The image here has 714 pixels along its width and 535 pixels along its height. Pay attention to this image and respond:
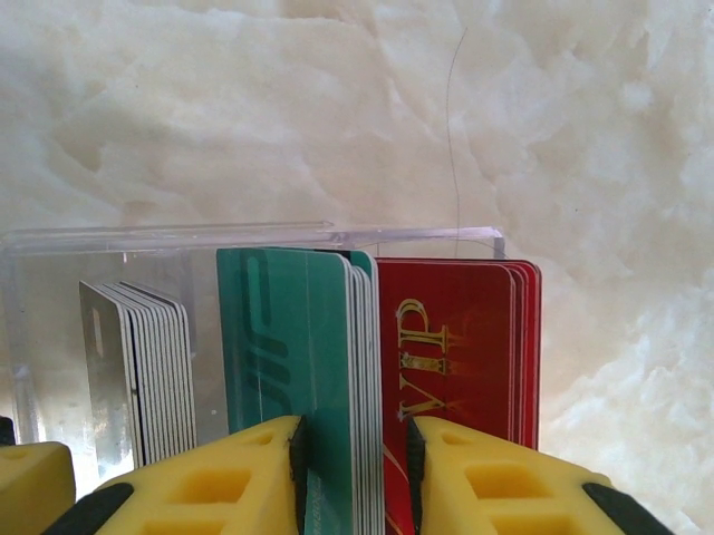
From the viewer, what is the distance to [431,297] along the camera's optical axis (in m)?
0.099

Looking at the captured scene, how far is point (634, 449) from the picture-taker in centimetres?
20.7

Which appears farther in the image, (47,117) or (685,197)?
(685,197)

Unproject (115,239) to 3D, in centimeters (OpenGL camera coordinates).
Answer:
(-7.1, 1.0, -12.8)

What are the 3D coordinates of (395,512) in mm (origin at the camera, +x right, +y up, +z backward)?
(9, -58, -105)

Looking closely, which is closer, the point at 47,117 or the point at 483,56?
the point at 47,117

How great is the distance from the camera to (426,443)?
0.076 metres

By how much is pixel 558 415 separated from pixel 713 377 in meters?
0.098

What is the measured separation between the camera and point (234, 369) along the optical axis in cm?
12.1

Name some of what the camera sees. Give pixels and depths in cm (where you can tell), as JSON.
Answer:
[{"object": "grey cards", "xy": [140, 368], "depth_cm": 8.2}, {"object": "red cards", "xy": [457, 346], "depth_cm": 9.5}, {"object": "teal cards", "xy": [285, 368], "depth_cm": 9.9}, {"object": "clear tray", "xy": [167, 237]}]

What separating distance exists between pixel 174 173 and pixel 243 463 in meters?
0.094

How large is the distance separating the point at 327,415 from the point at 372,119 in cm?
10.3

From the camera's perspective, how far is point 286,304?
0.315 ft

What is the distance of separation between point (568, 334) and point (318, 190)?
0.405 feet

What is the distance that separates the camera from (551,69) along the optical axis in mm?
171

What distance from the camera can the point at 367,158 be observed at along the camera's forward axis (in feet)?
0.494

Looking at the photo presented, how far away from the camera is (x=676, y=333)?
0.208 meters

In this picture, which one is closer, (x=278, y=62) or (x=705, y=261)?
(x=278, y=62)
